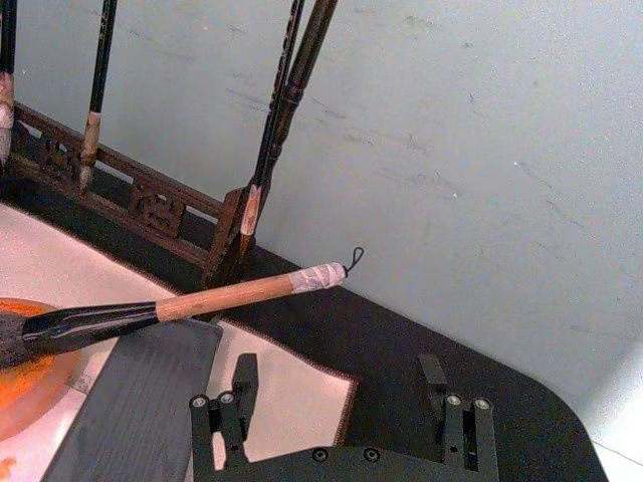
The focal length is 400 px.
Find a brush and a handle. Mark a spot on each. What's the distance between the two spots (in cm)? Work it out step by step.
Brush: pixel (72, 328), depth ≈ 22.7 cm
Handle: pixel (323, 276), depth ≈ 24.2 cm
Difference across the image ≈ 14.8 cm
Depth difference = 24.2 - 22.7 = 1.5 cm
Straight-line distance = √(difference across the image² + depth difference²) = √(14.8² + 1.5²) = 14.9 cm
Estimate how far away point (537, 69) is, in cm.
35.4
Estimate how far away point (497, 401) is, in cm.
38.7
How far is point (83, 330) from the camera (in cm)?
22.8
